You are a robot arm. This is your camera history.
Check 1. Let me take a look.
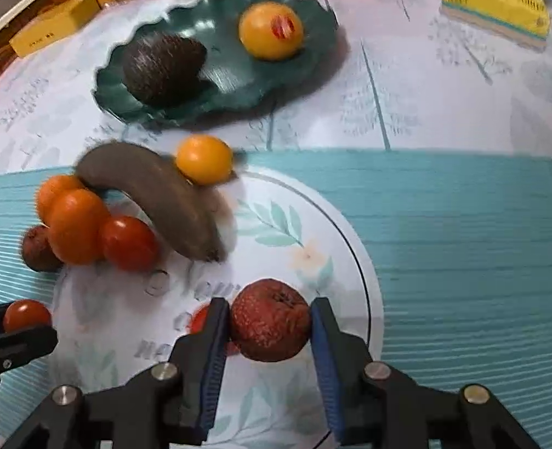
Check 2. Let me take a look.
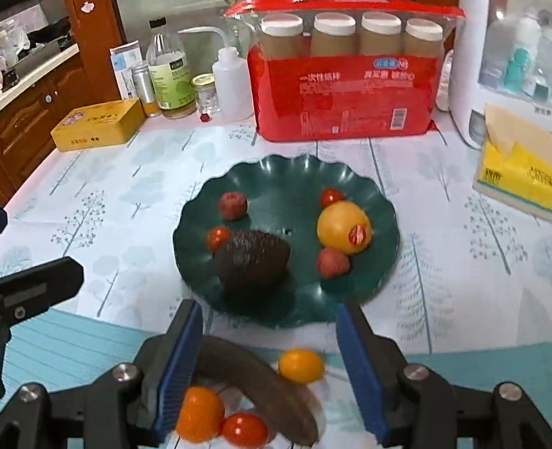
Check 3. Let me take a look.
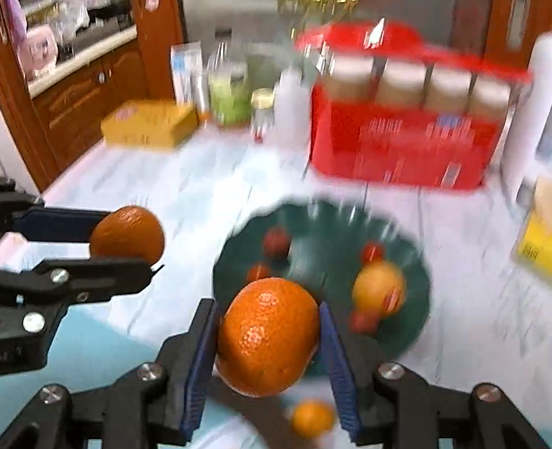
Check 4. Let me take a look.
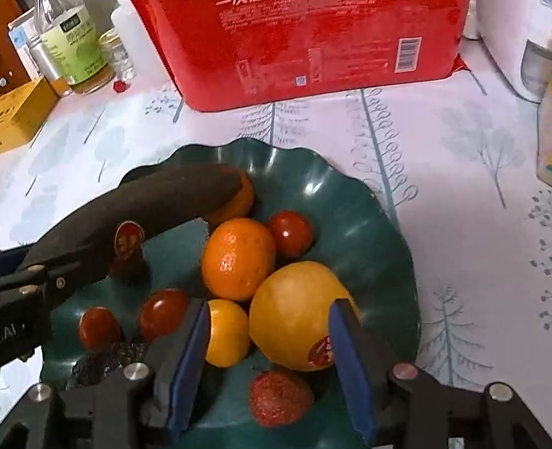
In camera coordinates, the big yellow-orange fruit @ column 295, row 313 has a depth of 14.2 cm.
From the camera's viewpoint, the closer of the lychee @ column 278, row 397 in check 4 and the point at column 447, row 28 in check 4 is the lychee @ column 278, row 397 in check 4.
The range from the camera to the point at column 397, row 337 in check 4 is 15.3 cm.
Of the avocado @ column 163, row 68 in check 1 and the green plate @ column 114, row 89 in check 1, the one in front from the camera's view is the avocado.
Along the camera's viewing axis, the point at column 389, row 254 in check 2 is 31.9 cm out.
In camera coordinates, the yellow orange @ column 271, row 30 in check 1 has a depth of 24.0 cm.
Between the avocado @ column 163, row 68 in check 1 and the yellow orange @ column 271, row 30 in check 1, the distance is 9.2 cm.
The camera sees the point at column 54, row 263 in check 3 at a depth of 9.5 cm.
